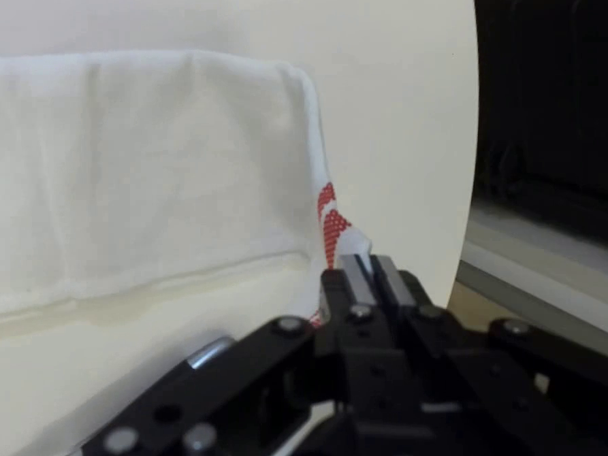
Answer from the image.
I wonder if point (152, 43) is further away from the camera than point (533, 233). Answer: nope
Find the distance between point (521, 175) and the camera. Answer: 73.8 centimeters or so.
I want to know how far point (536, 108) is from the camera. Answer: Estimated at 66.5 centimeters.
